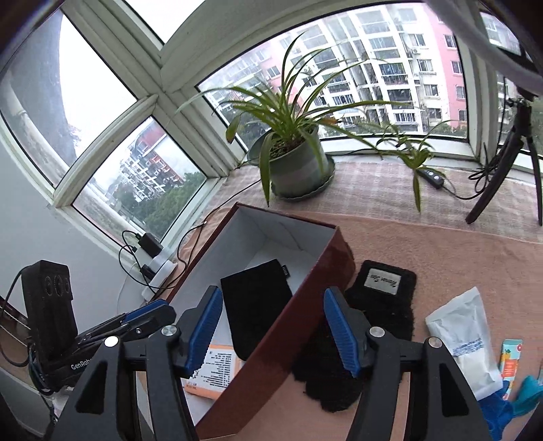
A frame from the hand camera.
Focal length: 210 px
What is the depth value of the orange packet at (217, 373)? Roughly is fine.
Close to 23 centimeters.

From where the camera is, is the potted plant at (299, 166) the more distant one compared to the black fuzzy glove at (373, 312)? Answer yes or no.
Yes.

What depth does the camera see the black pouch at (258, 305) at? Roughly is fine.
Looks like 29 centimeters.

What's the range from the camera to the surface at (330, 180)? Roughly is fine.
The camera is 40 centimeters from the surface at (330, 180).

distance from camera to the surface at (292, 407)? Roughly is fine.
I'd estimate 20 centimeters.

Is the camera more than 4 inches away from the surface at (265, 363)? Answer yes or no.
Yes.

